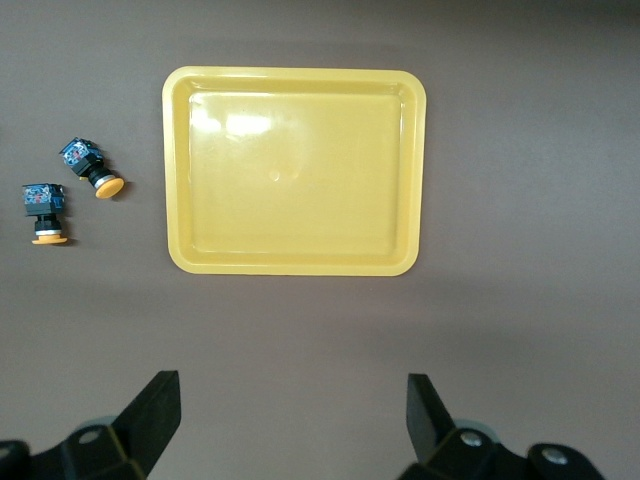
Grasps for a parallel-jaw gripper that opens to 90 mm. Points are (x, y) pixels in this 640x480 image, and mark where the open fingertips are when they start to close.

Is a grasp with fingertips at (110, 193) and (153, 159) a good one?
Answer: No

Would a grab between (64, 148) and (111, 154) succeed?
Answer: Yes

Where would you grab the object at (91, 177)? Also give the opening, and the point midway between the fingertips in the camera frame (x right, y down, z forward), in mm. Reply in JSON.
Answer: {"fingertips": [[77, 189], [119, 148]], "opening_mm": 81, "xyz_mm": [-302, -98, 517]}

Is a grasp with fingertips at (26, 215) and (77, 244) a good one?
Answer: Yes

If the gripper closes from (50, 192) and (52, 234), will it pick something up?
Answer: No

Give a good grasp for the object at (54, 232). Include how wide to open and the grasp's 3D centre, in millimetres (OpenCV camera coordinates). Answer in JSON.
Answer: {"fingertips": [[47, 180], [58, 245]], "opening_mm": 89, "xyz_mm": [-369, -39, 525]}

